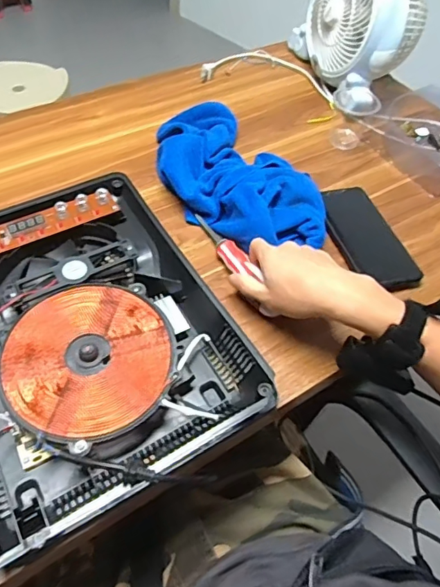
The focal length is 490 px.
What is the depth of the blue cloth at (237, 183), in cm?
66.6
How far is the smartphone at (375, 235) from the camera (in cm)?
63.6
